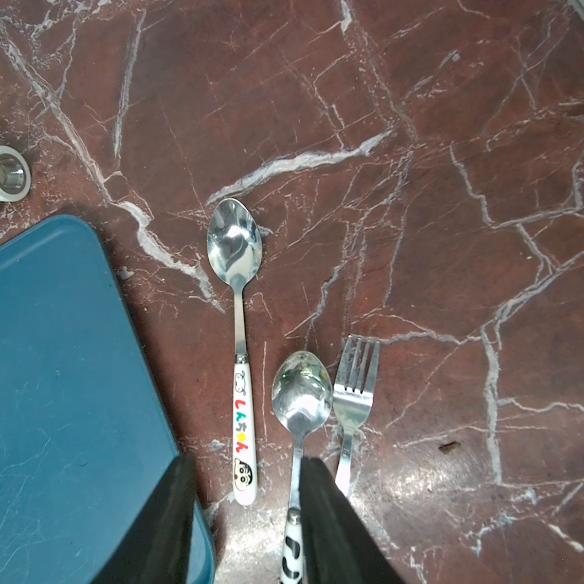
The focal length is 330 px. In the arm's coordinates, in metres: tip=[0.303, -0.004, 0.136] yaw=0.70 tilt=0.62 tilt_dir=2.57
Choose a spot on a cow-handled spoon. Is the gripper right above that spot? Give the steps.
Cow-handled spoon: pixel (301, 399)
Where the gripper would land: (281, 404)
Gap right in the picture ≈ 0.012 m
Gap up in the picture ≈ 0.004 m
Picture right, in the arm's axes = (cos(yaw), sin(yaw)) = (cos(0.70), sin(0.70)) = (0.765, 0.644)
Picture up, in the arm's axes = (-sin(yaw), cos(yaw)) = (-0.644, 0.765)
Move = gap right × picture right + gap up × picture up = 0.012 × (0.765, 0.644) + 0.004 × (-0.644, 0.765) = (0.007, 0.011) m
Target = tip + move = (0.303, -0.004) + (0.007, 0.011) = (0.310, 0.007) m
Distance to move = √(0.007² + 0.011²) = 0.013 m
Lined up (within 0.02 m)? 0.013 < 0.02, so yes
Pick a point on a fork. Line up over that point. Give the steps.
Fork: pixel (353, 393)
Where the gripper would land: (281, 404)
Gap right in the picture ≈ 0.043 m
Gap up in the picture ≈ 0.004 m
Picture right, in the arm's axes = (cos(yaw), sin(yaw)) = (cos(0.70), sin(0.70)) = (0.765, 0.644)
Picture up, in the arm's axes = (-sin(yaw), cos(yaw)) = (-0.644, 0.765)
Move = gap right × picture right + gap up × picture up = 0.043 × (0.765, 0.644) + 0.004 × (-0.644, 0.765) = (0.030, 0.031) m
Target = tip + move = (0.303, -0.004) + (0.030, 0.031) = (0.333, 0.027) m
Distance to move = √(0.030² + 0.031²) = 0.043 m
Lined up to begin with (within 0.02 m)? 0.043 ≥ 0.02, so no
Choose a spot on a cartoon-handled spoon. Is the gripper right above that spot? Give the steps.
Cartoon-handled spoon: pixel (243, 430)
Where the gripper would land: (281, 404)
Gap right in the picture ≈ -0.025 m
Gap up in the picture ≈ -0.018 m
Picture right, in the arm's axes = (cos(yaw), sin(yaw)) = (cos(0.70), sin(0.70)) = (0.765, 0.644)
Picture up, in the arm's axes = (-sin(yaw), cos(yaw)) = (-0.644, 0.765)
Move = gap right × picture right + gap up × picture up = -0.025 × (0.765, 0.644) + (-0.018) × (-0.644, 0.765) = (-0.008, -0.030) m
Target = tip + move = (0.303, -0.004) + (-0.008, -0.030) = (0.295, -0.034) m
Distance to move = √((-0.008)² + (-0.030)²) = 0.031 m
Lined up (within 0.02 m)? 0.031 ≥ 0.02, so no
